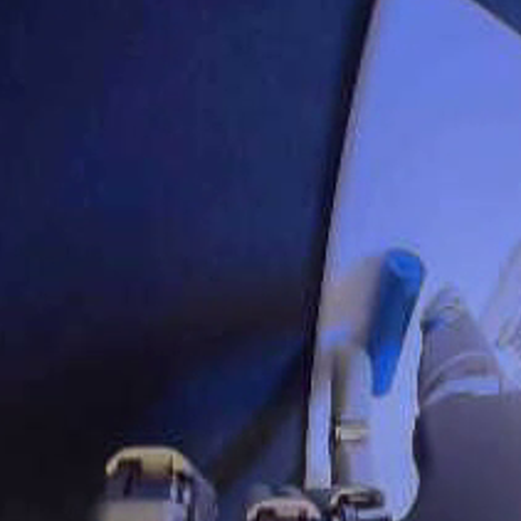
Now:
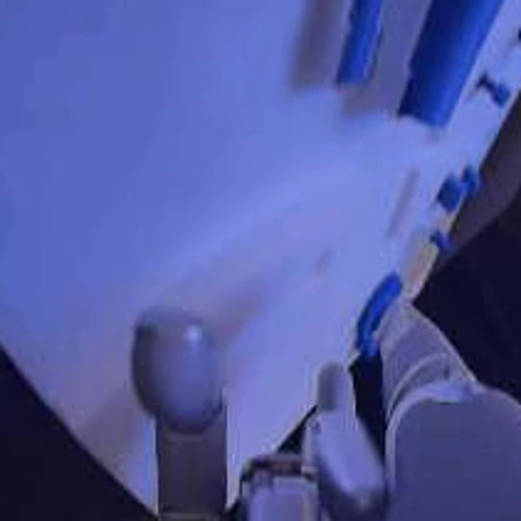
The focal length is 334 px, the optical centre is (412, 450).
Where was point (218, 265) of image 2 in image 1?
[403, 418]
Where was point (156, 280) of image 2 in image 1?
[374, 420]
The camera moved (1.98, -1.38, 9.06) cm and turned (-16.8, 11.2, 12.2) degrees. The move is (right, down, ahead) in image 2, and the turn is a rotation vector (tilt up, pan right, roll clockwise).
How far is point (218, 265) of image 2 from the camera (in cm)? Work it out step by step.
Match in image 1: (403, 418)
Lens distortion: too large to triangulate
Depth ~ 11.4 cm
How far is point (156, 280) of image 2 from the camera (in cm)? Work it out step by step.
Match in image 1: (374, 420)
Lens distortion: too large to triangulate
Depth ~ 9.1 cm
